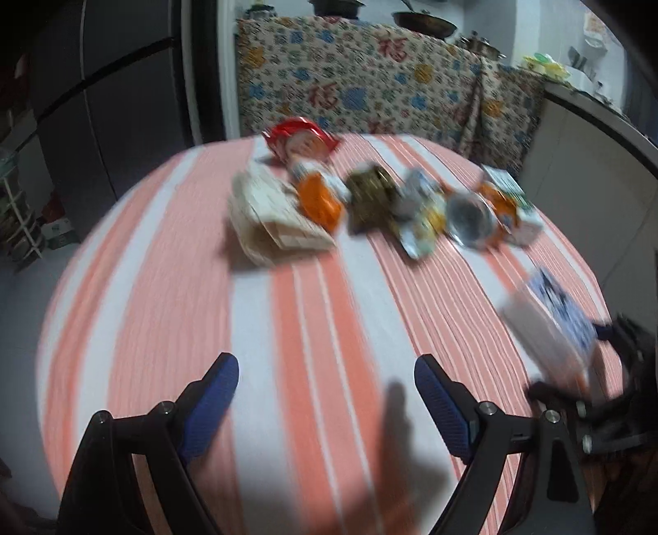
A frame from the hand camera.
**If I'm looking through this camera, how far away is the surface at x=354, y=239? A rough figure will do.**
20cm

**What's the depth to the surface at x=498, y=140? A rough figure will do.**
69cm

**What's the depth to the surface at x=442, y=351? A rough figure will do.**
14cm

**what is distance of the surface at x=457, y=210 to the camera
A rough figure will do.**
20cm

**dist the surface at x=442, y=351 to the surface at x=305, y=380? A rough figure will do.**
9cm

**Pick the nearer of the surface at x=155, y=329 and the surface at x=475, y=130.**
The surface at x=155, y=329

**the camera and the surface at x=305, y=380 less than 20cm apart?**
Yes

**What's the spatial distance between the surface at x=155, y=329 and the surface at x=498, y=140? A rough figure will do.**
115cm

